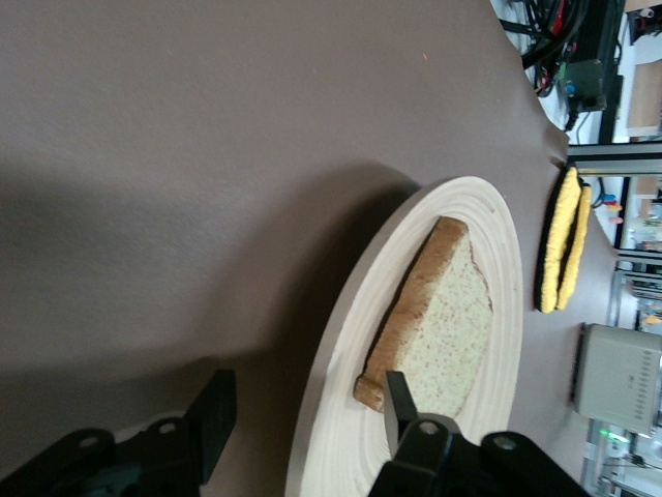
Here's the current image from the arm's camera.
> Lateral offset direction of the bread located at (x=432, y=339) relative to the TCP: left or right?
Right.
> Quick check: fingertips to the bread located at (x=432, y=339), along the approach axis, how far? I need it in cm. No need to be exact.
Approx. 8 centimetres.
